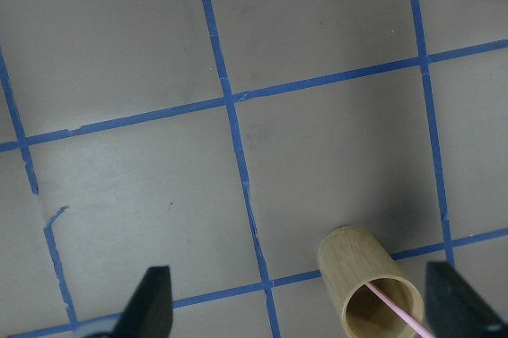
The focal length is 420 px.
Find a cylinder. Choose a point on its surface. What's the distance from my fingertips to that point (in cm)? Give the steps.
Where the fingertips would meet: at (296, 275), depth ≈ 16.0 cm
Cylinder: at (351, 257), depth ≈ 44.8 cm
Forward = object depth − fingertip depth = 44.8 − 16.0 = 28.8 cm
Right of the fingertips ≈ 7.9 cm
Down from the fingertips ≈ 8.9 cm
Total distance = √(forward² + right² + down²) = √(28.8² + 7.9² + 8.9²) = 31.2 cm
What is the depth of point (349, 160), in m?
0.513
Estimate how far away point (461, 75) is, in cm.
50.7
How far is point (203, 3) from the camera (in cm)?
47.8
